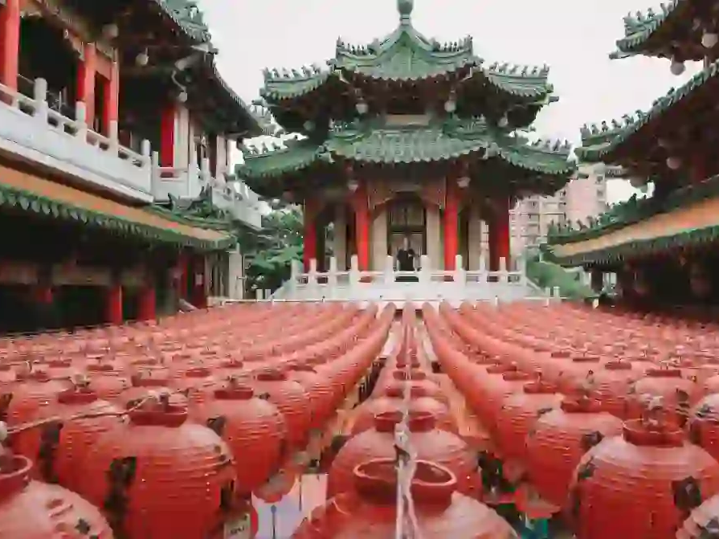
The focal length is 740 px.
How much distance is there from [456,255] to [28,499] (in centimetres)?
1581

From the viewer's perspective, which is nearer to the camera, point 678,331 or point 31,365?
point 31,365

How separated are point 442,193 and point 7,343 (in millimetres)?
12532

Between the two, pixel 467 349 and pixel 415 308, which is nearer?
pixel 467 349

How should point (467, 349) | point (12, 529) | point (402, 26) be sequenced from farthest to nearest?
point (402, 26) > point (467, 349) > point (12, 529)

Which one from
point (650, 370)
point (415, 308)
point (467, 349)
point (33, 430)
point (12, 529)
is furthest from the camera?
point (415, 308)

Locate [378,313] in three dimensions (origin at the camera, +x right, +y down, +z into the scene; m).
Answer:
(0.37, 0.83, 13.87)

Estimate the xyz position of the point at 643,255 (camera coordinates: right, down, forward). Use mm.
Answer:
(4034, -205, 10235)

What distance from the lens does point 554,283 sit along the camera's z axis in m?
27.0

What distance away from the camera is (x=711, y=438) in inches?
108

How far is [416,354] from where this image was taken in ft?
19.9

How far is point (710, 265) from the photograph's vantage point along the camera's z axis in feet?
33.0

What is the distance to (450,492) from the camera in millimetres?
1672

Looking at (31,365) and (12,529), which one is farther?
(31,365)

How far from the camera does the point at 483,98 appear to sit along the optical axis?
19135 millimetres

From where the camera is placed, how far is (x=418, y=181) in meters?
17.8

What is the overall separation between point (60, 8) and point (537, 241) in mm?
25183

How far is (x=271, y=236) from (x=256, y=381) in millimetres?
17930

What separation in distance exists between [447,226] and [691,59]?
643cm

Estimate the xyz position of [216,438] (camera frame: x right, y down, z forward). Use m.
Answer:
(-0.50, 0.59, 2.60)

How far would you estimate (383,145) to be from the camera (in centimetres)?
1758

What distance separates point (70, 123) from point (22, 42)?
8.48ft

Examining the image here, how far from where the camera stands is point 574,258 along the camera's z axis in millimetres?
15045
